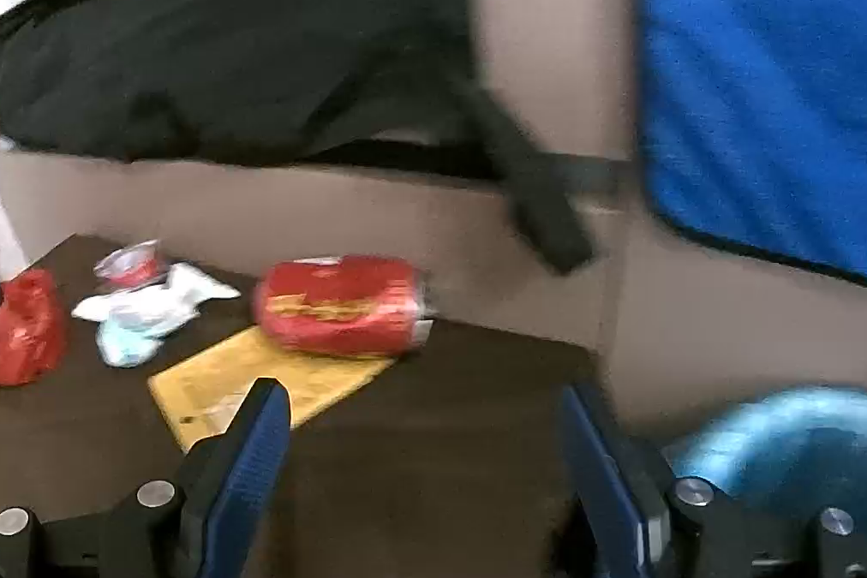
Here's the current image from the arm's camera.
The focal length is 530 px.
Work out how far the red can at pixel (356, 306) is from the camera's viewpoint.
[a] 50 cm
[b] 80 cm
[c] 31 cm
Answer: c
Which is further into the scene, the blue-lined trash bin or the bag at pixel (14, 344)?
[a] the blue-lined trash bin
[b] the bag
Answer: b
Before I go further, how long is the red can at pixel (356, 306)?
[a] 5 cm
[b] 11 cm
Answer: b
